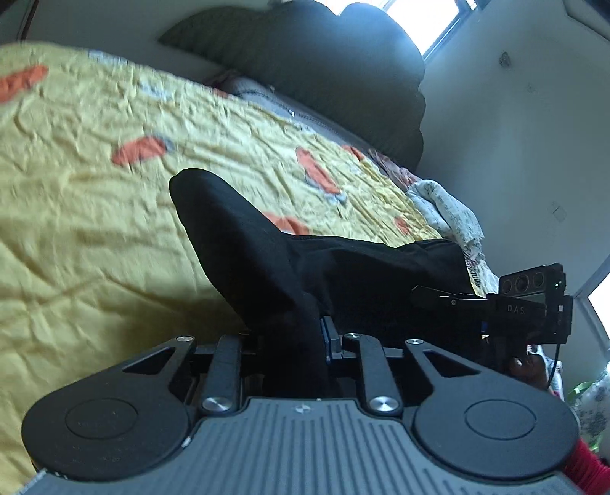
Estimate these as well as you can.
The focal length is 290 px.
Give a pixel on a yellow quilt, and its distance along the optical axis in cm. x=95, y=213, 18 cm
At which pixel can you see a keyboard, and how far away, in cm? I can't spot any keyboard.
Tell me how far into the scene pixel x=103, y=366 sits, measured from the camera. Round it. 12 cm
